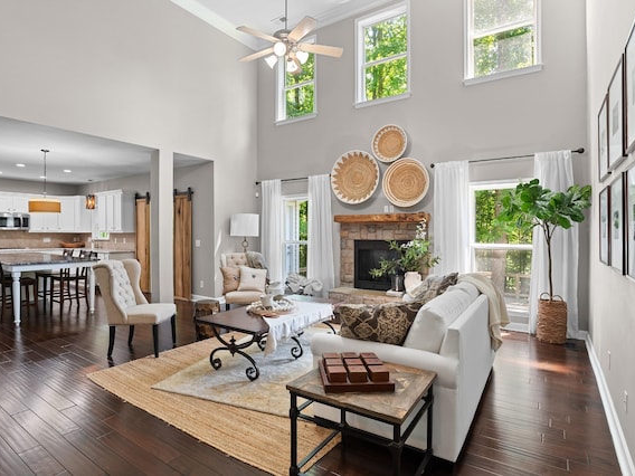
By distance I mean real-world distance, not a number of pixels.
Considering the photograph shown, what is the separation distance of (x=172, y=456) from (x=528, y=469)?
2.03 meters

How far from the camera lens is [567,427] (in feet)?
8.65

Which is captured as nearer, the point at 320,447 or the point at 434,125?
the point at 320,447

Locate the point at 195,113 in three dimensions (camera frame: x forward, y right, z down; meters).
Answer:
(6.29, -2.04, -2.07)

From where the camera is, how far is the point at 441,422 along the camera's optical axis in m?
2.14

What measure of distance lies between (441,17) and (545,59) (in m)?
1.60

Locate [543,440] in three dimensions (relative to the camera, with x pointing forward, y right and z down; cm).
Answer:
(247, 143, 128)

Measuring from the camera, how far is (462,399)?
7.30ft

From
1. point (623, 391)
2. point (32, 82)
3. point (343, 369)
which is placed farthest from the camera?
point (32, 82)

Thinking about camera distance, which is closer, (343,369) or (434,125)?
(343,369)

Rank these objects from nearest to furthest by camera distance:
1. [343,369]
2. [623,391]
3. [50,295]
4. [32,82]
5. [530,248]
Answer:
[343,369], [623,391], [32,82], [530,248], [50,295]

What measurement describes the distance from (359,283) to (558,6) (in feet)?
14.9

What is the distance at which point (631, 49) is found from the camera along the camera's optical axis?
2070mm

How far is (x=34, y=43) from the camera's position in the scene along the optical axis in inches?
169

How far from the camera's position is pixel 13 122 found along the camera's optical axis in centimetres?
429

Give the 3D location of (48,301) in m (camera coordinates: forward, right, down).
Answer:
(7.07, -5.08, 1.19)

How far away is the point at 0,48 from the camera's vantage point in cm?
404

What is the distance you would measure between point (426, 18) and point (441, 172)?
234cm

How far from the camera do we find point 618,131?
8.04 feet

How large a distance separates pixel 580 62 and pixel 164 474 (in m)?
5.92

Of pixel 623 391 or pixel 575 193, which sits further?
pixel 575 193

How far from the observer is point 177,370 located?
3.58 meters

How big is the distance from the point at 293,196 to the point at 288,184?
0.23 meters
